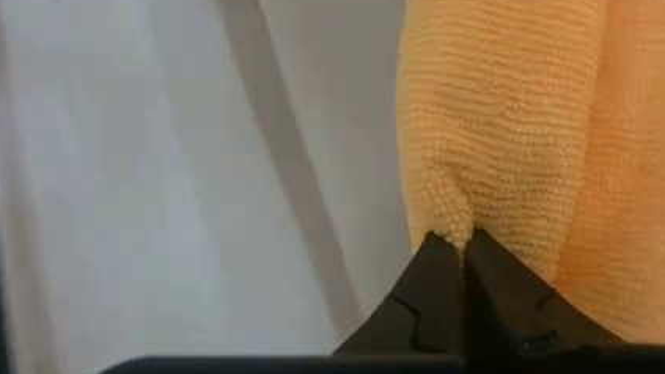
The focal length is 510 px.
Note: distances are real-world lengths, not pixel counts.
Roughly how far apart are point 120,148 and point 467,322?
14.5 cm

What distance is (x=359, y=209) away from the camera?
0.465 feet

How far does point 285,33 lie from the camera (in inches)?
6.23

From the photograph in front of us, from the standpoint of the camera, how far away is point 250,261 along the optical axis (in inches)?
6.18

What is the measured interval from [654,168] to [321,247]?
0.09m

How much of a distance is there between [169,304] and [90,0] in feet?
0.39

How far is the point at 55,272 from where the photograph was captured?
19.5cm

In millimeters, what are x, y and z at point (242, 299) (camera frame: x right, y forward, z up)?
(-26, 157, -33)

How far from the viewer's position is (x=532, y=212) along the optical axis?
11.0 cm

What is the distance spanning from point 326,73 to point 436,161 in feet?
0.18

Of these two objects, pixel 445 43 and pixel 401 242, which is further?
pixel 401 242

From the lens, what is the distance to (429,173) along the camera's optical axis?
0.11m

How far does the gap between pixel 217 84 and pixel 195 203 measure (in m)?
0.04

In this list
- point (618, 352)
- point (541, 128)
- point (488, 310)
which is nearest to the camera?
point (618, 352)

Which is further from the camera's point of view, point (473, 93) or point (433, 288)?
point (473, 93)

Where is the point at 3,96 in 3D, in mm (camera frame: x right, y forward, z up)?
(-131, 219, 37)

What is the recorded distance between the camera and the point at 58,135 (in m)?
0.20

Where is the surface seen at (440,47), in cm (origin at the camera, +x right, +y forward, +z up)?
(2.4, 11.2, 3.1)

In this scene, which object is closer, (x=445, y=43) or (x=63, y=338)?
(x=445, y=43)

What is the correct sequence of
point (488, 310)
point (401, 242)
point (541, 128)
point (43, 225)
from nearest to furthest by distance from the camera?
point (488, 310)
point (541, 128)
point (401, 242)
point (43, 225)

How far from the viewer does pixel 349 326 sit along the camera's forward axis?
14.0 cm

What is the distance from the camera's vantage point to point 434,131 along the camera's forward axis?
11.1 cm

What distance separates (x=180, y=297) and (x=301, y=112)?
7.0cm
